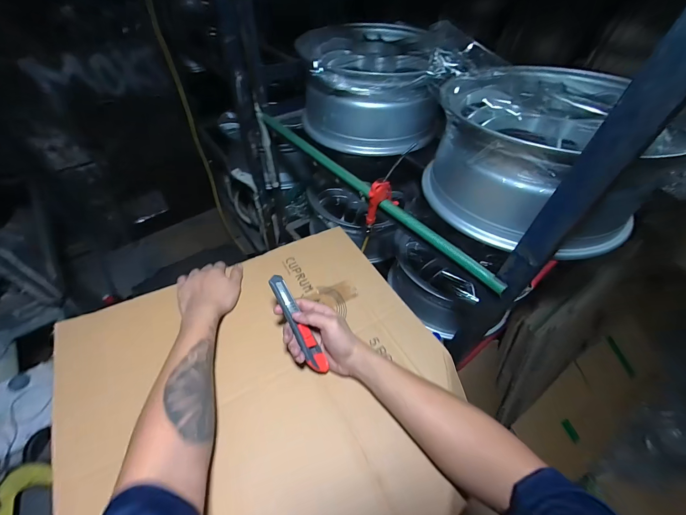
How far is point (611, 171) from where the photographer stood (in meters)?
0.346

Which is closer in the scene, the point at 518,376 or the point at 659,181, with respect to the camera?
the point at 659,181

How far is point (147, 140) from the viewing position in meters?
2.045

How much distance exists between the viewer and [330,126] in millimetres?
884

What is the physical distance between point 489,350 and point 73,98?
2448 millimetres

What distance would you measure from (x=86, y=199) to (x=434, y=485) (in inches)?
95.64

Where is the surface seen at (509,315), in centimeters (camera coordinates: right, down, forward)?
(59.2, 20.7, 105.0)

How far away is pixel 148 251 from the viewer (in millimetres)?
2316

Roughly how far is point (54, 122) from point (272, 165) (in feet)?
4.741

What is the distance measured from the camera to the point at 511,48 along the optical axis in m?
0.835

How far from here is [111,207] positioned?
2.046m

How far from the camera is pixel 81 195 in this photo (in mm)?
1871

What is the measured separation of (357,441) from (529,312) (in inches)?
32.59

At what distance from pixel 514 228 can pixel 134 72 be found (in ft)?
7.434

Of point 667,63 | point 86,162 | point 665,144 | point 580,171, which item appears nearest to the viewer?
point 667,63

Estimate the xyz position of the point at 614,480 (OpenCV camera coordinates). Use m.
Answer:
(1.174, 0.963, 1.274)

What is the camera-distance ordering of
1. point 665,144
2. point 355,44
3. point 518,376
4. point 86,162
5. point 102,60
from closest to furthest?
point 665,144, point 355,44, point 518,376, point 102,60, point 86,162

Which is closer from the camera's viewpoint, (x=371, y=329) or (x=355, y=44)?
(x=371, y=329)

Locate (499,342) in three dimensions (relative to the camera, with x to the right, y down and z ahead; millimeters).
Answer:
(584, 316, 1099)

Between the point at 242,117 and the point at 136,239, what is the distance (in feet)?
5.520

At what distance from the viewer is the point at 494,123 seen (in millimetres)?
563

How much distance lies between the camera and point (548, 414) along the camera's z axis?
1.485 metres

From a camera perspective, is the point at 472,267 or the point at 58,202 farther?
the point at 58,202
